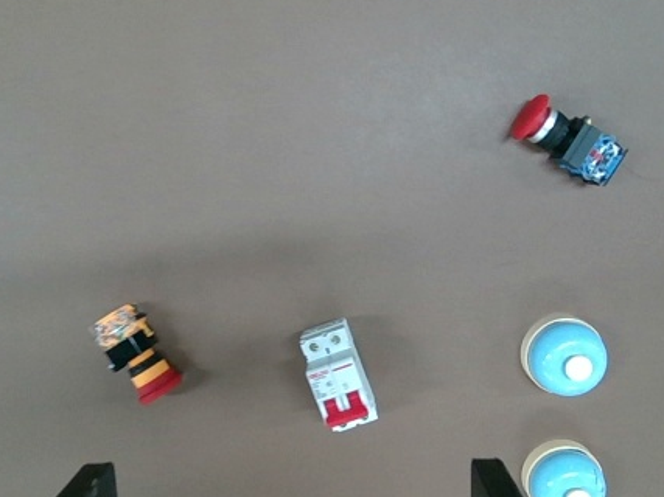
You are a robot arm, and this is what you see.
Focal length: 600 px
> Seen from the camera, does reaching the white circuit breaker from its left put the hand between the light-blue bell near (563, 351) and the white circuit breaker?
No
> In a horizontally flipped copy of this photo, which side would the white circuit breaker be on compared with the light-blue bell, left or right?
Right
